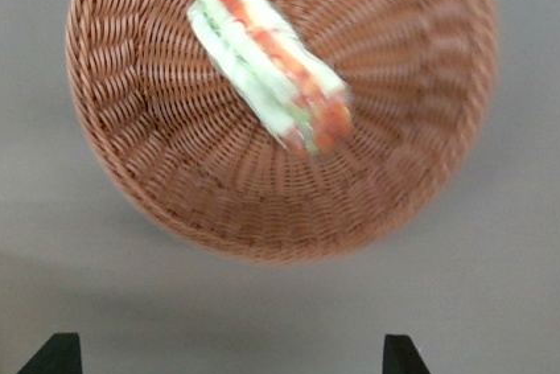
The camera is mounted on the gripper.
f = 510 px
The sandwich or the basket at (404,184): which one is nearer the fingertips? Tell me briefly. The sandwich — that one's closer.
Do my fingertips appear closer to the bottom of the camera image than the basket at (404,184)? Yes.
